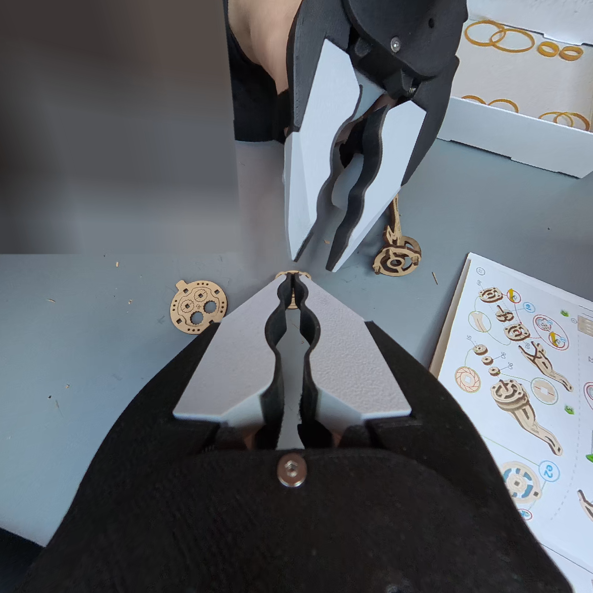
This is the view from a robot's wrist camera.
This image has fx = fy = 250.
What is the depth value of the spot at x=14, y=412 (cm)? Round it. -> about 16 cm
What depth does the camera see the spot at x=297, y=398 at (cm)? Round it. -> about 16 cm
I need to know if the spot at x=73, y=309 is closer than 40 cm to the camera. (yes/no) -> yes
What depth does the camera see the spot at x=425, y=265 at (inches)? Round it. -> about 7 in
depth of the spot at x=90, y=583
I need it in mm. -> about 37 mm
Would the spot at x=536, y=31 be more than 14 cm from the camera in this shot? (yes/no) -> yes
